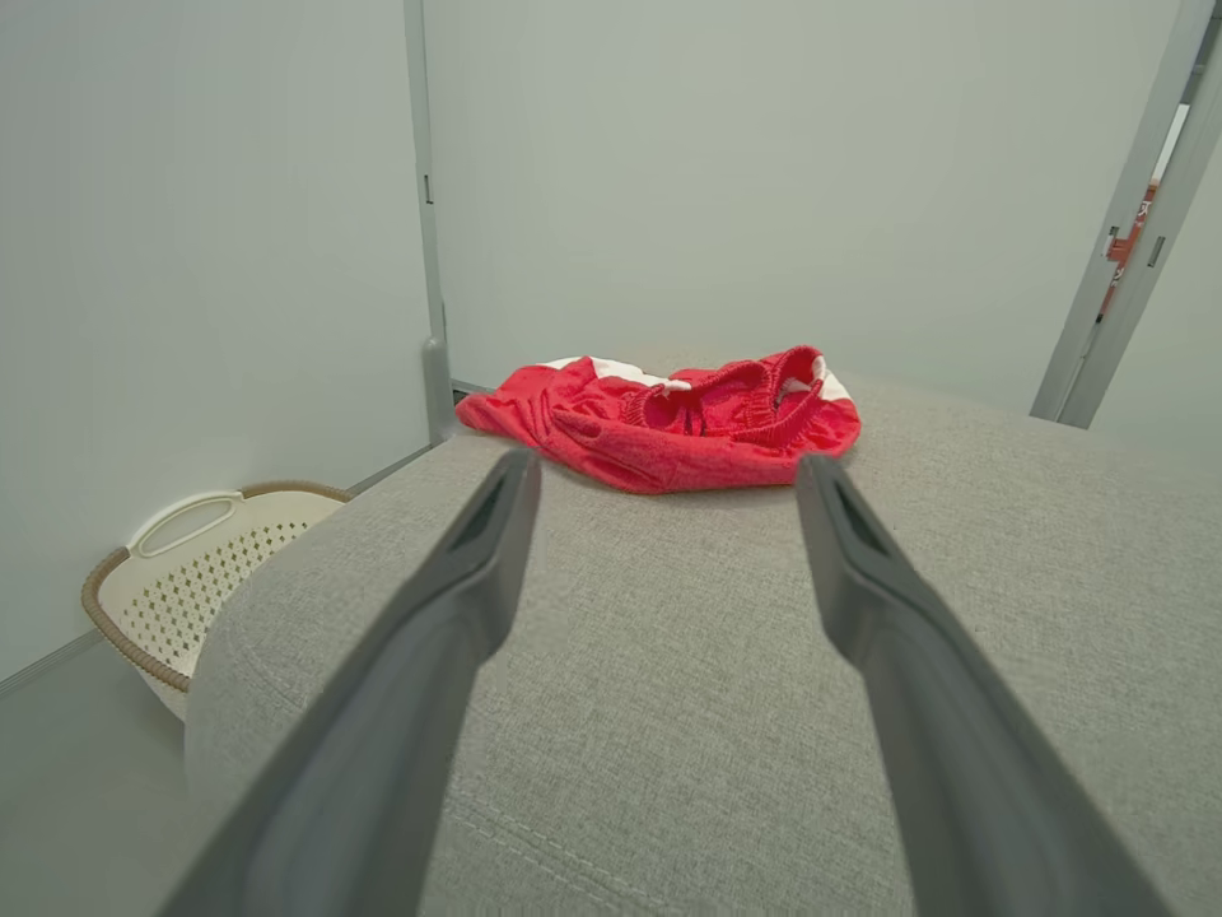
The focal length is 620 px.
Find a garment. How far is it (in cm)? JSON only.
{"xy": [675, 450], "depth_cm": 34.9}
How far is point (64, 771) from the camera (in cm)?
56.5
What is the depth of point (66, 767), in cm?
56.9
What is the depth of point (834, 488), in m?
0.096
